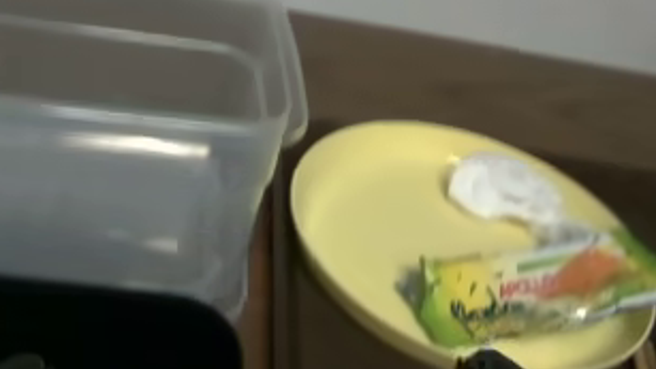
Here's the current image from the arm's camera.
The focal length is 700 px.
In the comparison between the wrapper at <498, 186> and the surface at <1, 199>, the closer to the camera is the surface at <1, 199>.
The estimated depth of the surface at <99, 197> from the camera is 10.5 inches.
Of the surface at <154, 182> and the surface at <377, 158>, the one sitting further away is the surface at <377, 158>.
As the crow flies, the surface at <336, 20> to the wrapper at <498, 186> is 10.2 inches.
